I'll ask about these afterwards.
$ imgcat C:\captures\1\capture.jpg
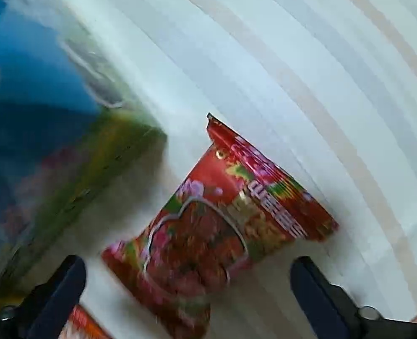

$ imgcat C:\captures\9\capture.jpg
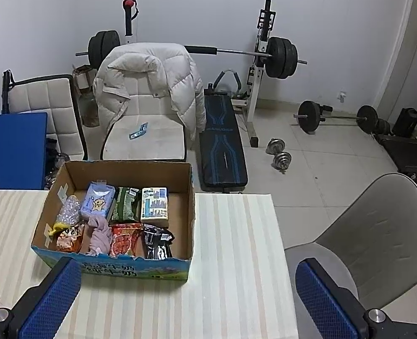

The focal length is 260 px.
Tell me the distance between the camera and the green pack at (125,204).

I'd say 55.9 centimetres.

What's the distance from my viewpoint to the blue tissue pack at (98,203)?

About 56.2 centimetres from the camera.

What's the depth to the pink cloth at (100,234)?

Looks like 50.5 centimetres.

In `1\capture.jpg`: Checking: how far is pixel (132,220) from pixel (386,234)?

They're about 17.1 centimetres apart.

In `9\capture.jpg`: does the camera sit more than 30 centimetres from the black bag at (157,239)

yes

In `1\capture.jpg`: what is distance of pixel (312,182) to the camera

About 14.3 centimetres from the camera.

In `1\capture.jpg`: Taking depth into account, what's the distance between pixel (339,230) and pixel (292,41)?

11.6 centimetres

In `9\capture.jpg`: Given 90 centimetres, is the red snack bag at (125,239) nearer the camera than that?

yes

